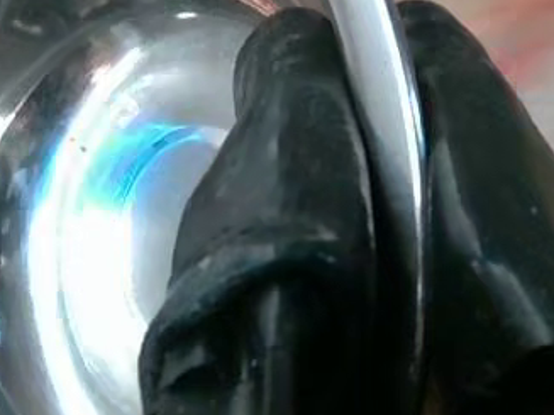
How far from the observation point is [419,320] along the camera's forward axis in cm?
6.2

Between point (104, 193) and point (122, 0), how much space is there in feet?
0.13

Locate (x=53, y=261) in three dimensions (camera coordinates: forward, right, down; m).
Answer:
(0.155, -0.048, 0.011)

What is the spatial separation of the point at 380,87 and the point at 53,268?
0.367ft

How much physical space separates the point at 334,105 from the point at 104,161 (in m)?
0.10

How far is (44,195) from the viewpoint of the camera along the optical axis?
0.15 m

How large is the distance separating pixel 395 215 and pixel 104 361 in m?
0.10

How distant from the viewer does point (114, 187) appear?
0.486ft

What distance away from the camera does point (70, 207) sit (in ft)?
0.50

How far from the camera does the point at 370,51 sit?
63 mm

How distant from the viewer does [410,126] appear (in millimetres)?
61

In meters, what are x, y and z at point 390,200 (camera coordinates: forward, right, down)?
(0.062, 0.010, -0.001)

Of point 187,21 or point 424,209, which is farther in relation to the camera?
point 187,21

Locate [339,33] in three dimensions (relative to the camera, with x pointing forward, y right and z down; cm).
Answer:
(6.6, 0.6, -1.7)

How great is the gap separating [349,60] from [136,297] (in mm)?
94

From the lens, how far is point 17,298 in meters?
0.16

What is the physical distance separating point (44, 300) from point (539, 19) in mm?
288

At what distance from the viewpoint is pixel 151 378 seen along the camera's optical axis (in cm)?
6.9

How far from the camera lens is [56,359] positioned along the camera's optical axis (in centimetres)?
15.3

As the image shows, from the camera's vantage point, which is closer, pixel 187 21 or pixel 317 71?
pixel 317 71
